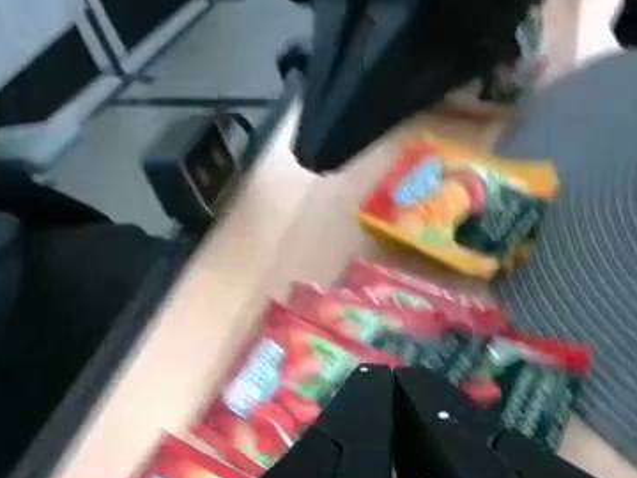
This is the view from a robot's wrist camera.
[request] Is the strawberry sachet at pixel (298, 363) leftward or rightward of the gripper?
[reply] I'm going with left.
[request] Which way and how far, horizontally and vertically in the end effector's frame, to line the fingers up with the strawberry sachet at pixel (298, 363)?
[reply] Shift 2.7 centimeters left and 6.3 centimeters down.
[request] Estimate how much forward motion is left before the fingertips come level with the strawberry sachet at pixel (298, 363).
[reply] Something like 12.1 centimeters.
